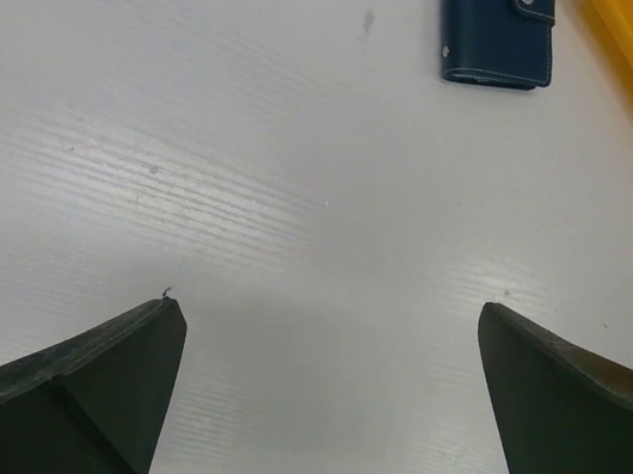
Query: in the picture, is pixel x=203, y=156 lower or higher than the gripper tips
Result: Higher.
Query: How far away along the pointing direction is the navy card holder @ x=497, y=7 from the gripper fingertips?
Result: 239mm.
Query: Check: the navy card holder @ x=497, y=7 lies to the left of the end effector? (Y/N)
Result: N
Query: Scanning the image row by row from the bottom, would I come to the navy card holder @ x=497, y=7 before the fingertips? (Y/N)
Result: N.
